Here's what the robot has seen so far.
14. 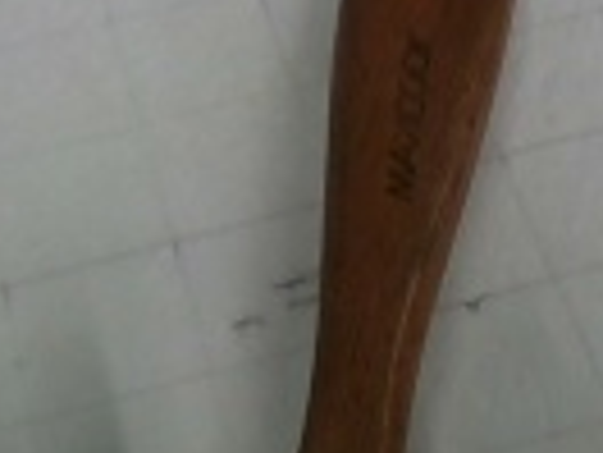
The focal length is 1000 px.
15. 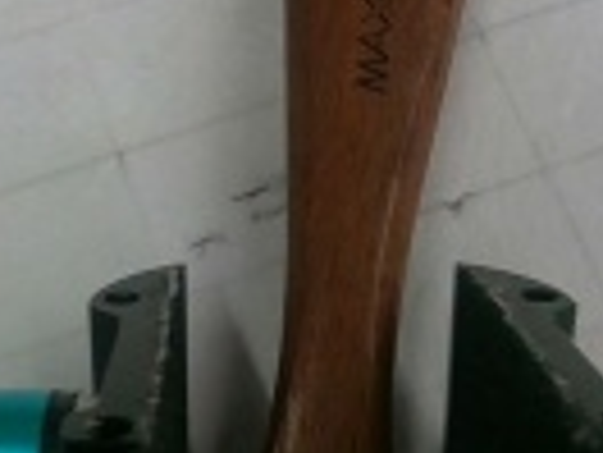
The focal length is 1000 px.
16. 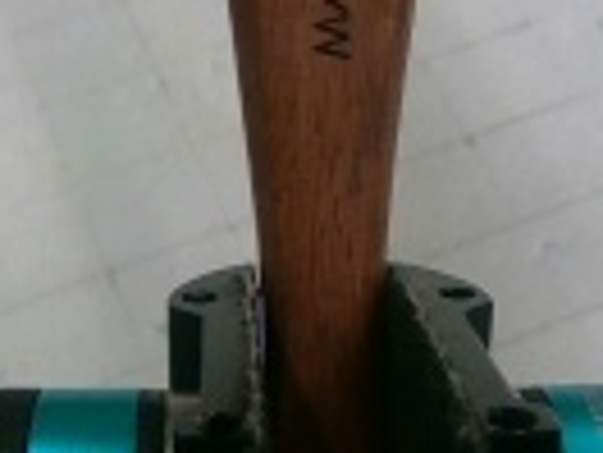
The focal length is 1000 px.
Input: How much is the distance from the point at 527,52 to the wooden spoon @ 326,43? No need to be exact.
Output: 11 cm.
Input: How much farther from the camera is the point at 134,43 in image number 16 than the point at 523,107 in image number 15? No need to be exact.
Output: 8 cm.
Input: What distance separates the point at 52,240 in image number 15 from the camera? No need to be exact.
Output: 11 cm.
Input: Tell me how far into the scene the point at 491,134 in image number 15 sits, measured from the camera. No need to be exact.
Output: 12 cm.
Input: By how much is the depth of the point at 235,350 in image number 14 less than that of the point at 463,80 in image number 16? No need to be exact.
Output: 7 cm.
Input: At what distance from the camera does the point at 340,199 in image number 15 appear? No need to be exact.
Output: 9 cm.
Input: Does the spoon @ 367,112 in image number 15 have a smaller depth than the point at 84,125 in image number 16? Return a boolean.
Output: True
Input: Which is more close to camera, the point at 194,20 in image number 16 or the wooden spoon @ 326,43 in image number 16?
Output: The wooden spoon @ 326,43 in image number 16.
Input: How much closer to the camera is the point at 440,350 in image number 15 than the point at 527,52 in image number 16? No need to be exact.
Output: 9 cm.
